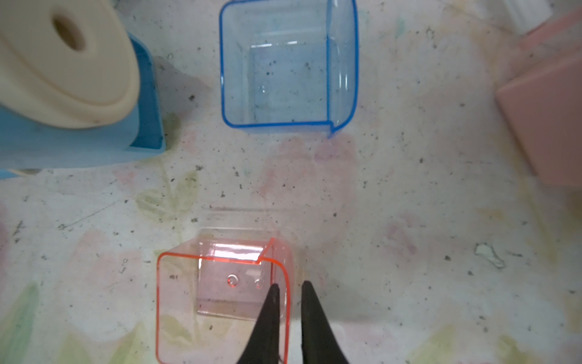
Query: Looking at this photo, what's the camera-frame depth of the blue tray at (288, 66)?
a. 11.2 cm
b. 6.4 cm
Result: a
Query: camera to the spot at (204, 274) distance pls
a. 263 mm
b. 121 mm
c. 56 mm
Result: b
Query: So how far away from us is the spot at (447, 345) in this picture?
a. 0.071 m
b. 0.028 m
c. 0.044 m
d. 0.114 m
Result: d
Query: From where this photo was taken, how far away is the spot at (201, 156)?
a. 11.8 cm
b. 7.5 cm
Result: a
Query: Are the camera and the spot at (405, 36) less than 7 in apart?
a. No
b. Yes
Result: b
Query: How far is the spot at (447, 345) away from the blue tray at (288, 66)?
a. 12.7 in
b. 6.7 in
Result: b
